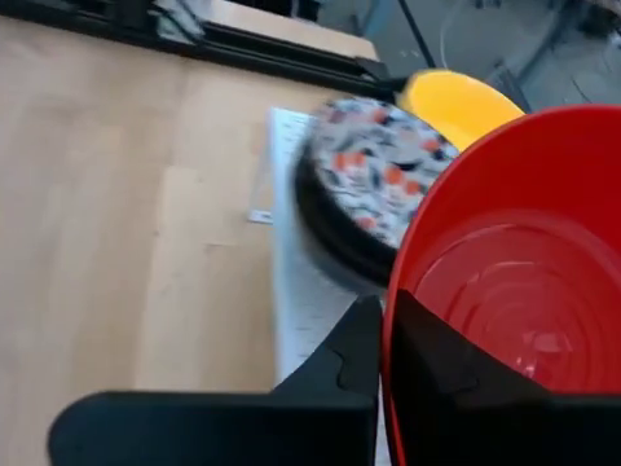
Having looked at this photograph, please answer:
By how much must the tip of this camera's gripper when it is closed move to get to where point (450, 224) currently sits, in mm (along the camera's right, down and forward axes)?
(30, -22, 30)

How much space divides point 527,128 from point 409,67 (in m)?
2.775

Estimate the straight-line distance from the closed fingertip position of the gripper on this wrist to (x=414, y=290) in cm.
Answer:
3.0

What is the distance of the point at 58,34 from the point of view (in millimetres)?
544

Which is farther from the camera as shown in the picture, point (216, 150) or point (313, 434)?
point (216, 150)

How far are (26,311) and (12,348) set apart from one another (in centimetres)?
3.1

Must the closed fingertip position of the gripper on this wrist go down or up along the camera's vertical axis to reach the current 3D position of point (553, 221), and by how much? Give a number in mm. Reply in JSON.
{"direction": "up", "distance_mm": 23}

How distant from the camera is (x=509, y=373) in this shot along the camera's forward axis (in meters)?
0.061

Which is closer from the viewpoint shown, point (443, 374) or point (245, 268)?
point (443, 374)

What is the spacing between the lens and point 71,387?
314 mm

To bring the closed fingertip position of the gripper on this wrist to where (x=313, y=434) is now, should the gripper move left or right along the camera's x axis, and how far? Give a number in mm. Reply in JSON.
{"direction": "left", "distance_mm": 17}

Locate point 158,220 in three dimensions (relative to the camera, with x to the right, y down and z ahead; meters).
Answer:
(-0.149, -0.012, 0.422)

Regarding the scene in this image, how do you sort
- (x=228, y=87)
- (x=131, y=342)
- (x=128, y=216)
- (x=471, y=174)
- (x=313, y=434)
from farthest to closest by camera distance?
(x=228, y=87) > (x=128, y=216) > (x=131, y=342) > (x=471, y=174) > (x=313, y=434)

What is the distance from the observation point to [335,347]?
0.072 metres

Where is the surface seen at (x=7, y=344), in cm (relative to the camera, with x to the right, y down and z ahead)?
(-22.2, 8.2, 31.9)

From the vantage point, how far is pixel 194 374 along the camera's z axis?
0.344 m

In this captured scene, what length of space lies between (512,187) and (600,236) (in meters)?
0.044

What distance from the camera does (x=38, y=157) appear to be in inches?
16.77

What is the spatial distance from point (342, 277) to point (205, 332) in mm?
188

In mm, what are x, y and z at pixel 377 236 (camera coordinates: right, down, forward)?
(32, 2, 198)

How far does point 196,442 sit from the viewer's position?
3.6cm

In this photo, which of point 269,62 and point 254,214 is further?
point 269,62

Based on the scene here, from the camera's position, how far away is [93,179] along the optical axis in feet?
1.408

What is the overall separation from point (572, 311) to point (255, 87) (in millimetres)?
547

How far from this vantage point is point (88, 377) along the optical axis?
32.1 centimetres

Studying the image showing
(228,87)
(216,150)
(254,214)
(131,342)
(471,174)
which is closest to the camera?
(471,174)

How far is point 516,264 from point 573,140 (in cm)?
4.5
